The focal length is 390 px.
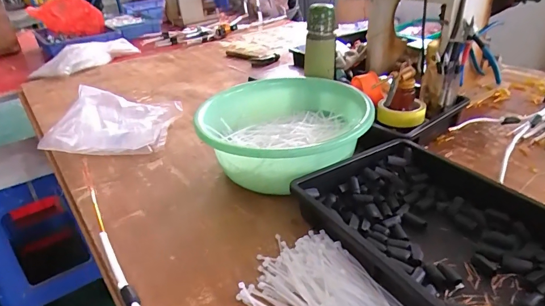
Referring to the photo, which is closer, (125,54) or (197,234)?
(197,234)

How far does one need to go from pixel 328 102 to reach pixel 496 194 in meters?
0.343

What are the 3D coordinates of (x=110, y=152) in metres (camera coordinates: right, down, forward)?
(-0.337, -0.001, 0.801)

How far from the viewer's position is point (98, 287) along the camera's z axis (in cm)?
126.0

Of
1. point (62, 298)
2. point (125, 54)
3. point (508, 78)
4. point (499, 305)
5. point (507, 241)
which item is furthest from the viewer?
point (125, 54)

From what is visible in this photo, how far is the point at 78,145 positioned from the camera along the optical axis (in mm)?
793

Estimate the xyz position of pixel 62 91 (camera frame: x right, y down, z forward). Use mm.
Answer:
(-601, -176, 1101)

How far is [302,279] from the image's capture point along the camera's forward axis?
48.2 centimetres

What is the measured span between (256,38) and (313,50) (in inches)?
30.26

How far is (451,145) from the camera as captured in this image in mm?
768

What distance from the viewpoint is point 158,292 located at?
0.492 metres

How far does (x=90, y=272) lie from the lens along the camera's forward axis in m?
1.259

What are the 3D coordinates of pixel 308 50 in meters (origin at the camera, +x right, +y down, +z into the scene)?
(0.079, -0.226, 0.846)

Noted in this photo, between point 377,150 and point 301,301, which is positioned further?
point 377,150

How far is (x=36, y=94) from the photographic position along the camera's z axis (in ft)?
3.782

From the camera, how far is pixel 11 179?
1.085 metres

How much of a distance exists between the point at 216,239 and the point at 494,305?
366 mm

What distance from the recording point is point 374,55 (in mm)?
1077

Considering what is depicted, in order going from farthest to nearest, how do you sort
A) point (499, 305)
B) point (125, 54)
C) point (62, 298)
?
point (125, 54) > point (62, 298) > point (499, 305)

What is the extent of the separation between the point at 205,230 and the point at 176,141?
358mm

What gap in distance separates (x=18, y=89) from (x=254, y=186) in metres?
0.961

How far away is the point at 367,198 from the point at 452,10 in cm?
49.9
